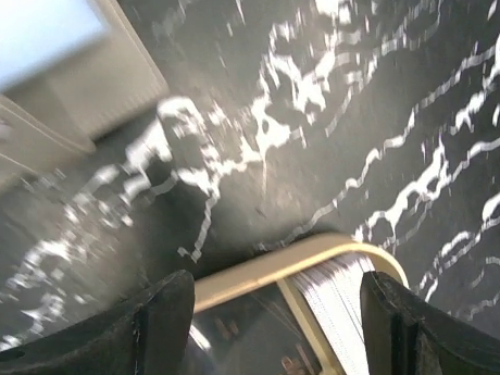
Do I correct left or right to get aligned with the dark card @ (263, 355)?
left
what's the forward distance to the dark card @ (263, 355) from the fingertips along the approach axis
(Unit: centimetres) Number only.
3.1
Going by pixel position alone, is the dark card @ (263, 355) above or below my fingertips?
below
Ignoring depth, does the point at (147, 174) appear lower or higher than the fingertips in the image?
higher
